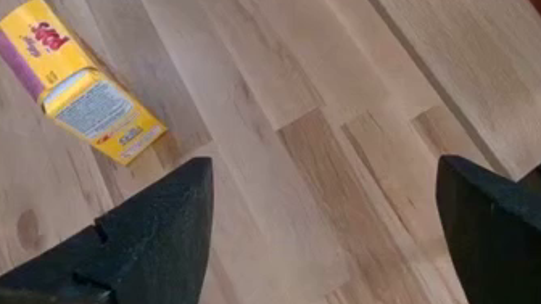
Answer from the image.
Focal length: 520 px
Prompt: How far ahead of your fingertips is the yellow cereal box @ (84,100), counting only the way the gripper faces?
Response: Still 0.185 meters.

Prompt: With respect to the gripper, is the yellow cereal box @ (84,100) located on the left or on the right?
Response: Left, as far as I can tell.

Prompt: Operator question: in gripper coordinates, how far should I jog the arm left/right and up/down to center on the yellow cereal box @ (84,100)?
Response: You'd move 0.125 meters to the left and 0.058 meters down.

